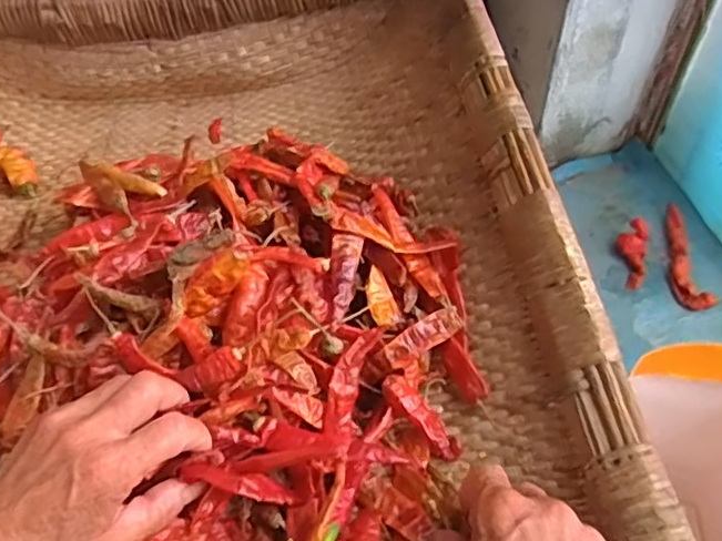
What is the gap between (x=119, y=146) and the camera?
59.6cm

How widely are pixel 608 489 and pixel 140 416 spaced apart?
24.6cm

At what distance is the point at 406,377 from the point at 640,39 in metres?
0.73

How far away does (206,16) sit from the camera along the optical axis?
1.822ft

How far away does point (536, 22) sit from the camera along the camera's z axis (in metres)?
0.92

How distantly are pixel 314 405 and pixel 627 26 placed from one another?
757 millimetres

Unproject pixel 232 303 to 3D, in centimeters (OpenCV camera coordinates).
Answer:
(-7.7, 2.0, 37.9)

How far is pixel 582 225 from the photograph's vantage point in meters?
1.01

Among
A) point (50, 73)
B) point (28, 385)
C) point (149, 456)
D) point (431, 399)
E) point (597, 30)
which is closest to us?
point (149, 456)

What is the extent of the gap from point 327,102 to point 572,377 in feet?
1.19

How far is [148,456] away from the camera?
12.49 inches

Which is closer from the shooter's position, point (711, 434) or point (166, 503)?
point (166, 503)

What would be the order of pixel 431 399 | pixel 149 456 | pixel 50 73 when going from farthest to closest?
1. pixel 50 73
2. pixel 431 399
3. pixel 149 456

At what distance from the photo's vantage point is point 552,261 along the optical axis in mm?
384

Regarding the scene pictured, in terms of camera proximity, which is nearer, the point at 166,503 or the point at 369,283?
the point at 166,503

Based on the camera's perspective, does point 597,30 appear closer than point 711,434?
No

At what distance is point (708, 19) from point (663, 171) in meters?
0.27

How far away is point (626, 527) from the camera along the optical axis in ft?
1.05

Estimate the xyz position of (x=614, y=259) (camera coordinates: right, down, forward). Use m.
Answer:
(0.378, -0.016, 0.953)

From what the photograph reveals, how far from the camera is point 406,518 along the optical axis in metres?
0.36

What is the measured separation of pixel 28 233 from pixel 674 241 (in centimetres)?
87.4

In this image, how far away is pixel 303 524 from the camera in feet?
1.15

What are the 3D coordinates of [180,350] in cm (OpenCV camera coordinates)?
(-10.9, 4.8, 37.9)
